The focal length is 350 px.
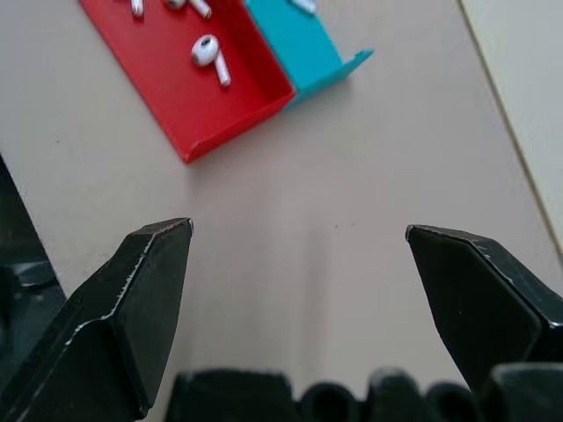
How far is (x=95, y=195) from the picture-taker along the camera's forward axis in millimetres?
190

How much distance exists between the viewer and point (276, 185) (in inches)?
8.96

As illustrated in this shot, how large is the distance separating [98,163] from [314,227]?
13.6cm

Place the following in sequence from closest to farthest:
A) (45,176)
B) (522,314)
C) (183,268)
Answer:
(522,314) < (183,268) < (45,176)

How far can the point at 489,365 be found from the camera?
0.227 ft

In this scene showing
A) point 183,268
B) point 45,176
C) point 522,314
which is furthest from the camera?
point 45,176

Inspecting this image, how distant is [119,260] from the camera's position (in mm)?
68

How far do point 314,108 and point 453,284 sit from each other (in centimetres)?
18.9

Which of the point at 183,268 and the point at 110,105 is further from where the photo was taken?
the point at 110,105

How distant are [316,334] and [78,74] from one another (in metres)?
0.211

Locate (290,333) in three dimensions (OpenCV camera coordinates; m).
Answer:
(0.009, 0.077, 0.216)

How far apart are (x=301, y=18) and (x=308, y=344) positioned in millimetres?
228

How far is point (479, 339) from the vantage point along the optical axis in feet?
0.234

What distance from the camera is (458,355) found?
0.079 metres

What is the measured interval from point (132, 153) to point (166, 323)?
148mm

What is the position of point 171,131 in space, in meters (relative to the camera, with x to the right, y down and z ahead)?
(-0.063, -0.047, 0.206)

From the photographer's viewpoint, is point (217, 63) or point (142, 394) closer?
point (142, 394)

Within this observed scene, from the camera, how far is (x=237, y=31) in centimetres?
21.7

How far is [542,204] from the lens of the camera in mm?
334

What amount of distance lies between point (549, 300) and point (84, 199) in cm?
20.0

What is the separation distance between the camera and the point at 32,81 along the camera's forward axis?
186 mm

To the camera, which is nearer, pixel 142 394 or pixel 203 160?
pixel 142 394

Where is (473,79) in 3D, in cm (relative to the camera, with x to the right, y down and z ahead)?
(18.4, -12.3, 32.1)
